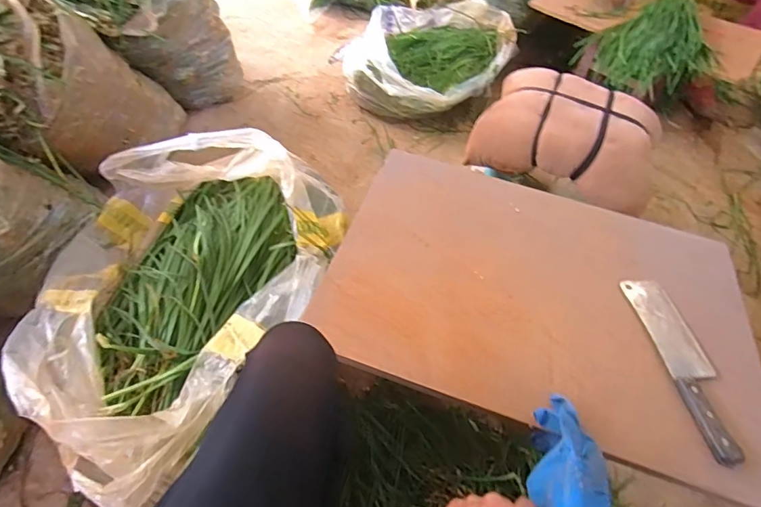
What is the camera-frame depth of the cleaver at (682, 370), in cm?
59.8
